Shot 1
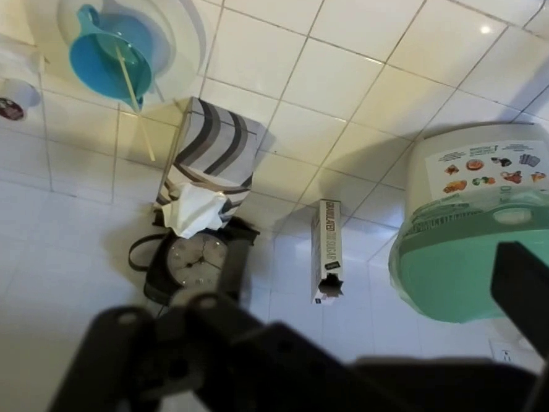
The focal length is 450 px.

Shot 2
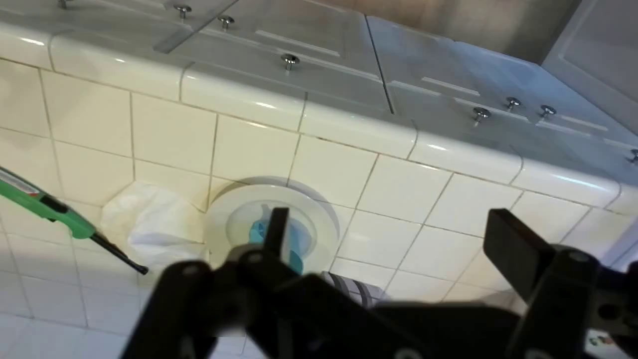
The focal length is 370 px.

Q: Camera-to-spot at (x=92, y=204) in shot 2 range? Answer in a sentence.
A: The photo places the spot at (x=92, y=204) in shot 2 at a depth of 585 mm.
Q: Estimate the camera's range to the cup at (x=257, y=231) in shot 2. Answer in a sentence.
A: In camera coordinates, the cup at (x=257, y=231) in shot 2 has a depth of 526 mm.
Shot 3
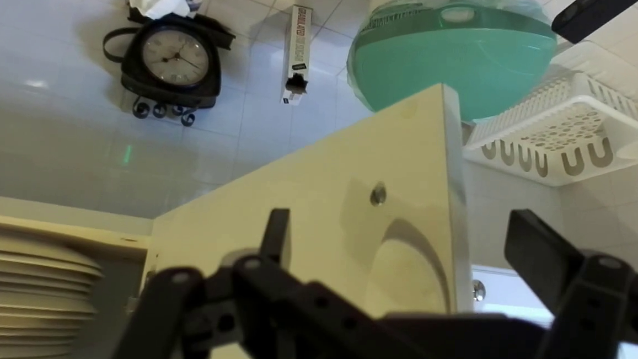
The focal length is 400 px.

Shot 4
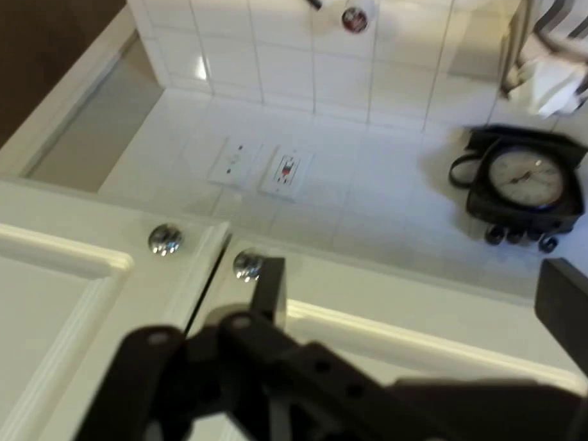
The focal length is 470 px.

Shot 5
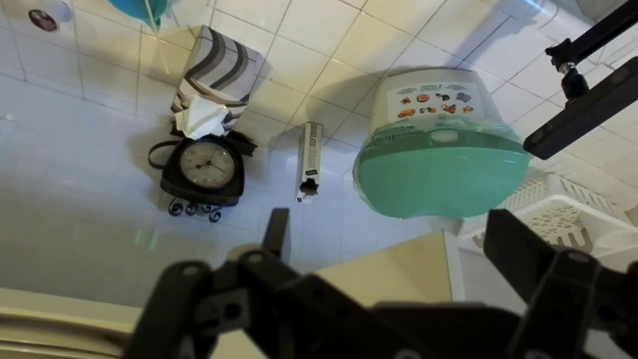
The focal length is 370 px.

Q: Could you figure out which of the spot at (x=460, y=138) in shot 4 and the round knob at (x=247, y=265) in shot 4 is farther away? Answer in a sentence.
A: Depth comparison of the spot at (x=460, y=138) in shot 4 and the round knob at (x=247, y=265) in shot 4: the farther is the spot at (x=460, y=138) in shot 4.
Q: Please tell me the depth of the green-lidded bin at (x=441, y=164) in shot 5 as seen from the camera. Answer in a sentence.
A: From the lens, the green-lidded bin at (x=441, y=164) in shot 5 is about 596 mm away.
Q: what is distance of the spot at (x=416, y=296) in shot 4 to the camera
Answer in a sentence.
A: The camera sees the spot at (x=416, y=296) in shot 4 at a depth of 439 mm.
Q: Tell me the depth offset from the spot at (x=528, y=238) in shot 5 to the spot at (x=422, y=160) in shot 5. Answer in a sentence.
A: Seen from the camera, the spot at (x=422, y=160) in shot 5 lies further off than the spot at (x=528, y=238) in shot 5 by about 467 mm.
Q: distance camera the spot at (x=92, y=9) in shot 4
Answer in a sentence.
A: The camera sees the spot at (x=92, y=9) in shot 4 at a depth of 1658 mm.
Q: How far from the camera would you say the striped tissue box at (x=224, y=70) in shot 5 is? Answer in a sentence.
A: From the lens, the striped tissue box at (x=224, y=70) in shot 5 is about 631 mm away.
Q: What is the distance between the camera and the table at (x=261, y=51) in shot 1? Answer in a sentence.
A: In camera coordinates, the table at (x=261, y=51) in shot 1 has a depth of 603 mm.
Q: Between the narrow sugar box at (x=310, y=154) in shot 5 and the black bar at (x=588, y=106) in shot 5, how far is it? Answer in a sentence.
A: Between the black bar at (x=588, y=106) in shot 5 and the narrow sugar box at (x=310, y=154) in shot 5, the distance is 516 mm.
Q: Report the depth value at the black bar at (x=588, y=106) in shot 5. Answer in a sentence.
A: Along the camera's viewing axis, the black bar at (x=588, y=106) in shot 5 is 447 mm out.
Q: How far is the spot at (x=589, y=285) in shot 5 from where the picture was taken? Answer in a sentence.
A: The camera is separated from the spot at (x=589, y=285) in shot 5 by 98 mm.
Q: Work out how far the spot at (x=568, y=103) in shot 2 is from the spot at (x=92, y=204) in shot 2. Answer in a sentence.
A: Going straight from the spot at (x=568, y=103) in shot 2 to the spot at (x=92, y=204) in shot 2 covers 947 mm.
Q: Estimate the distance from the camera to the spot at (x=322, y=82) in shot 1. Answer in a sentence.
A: The spot at (x=322, y=82) in shot 1 is at a depth of 636 mm.
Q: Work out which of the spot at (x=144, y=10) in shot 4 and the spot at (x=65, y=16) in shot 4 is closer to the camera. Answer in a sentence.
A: Looking at the spot at (x=144, y=10) in shot 4 and the spot at (x=65, y=16) in shot 4, what sits nearer the lens is the spot at (x=144, y=10) in shot 4.
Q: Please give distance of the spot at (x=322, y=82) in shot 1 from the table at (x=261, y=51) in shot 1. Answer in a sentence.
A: As the crow flies, the spot at (x=322, y=82) in shot 1 to the table at (x=261, y=51) in shot 1 is 96 mm.
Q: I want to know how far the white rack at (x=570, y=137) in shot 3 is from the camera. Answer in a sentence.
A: The white rack at (x=570, y=137) in shot 3 lies at roughly 1086 mm from the camera.
